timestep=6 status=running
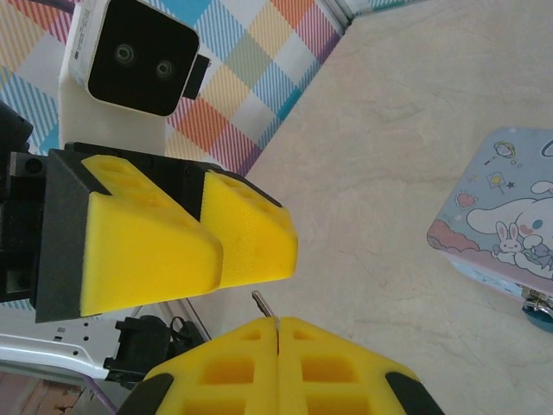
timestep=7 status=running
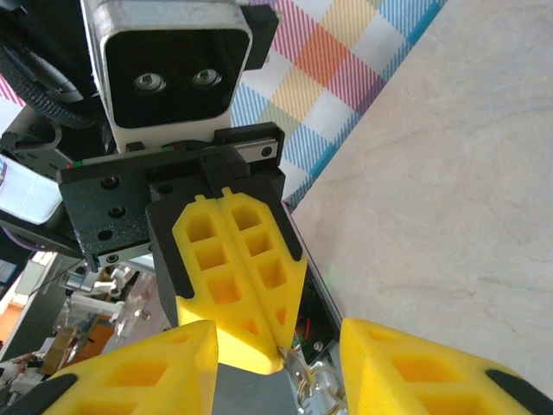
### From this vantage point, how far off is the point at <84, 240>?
14.3 centimetres.

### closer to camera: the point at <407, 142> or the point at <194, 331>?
The point at <194, 331>.

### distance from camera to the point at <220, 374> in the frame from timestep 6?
7.4 centimetres.

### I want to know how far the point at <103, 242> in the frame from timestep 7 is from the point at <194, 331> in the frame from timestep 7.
8.7 centimetres.

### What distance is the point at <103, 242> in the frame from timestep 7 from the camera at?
14.9 centimetres.

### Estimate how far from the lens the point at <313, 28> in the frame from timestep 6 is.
80.6 centimetres.

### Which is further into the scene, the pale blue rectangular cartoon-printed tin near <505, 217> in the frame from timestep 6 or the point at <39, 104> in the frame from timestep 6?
The point at <39, 104> in the frame from timestep 6.

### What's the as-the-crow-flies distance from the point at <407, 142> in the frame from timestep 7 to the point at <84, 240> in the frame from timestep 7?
50.1 centimetres.

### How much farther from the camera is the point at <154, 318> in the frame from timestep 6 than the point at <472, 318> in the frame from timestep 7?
14.6 centimetres.

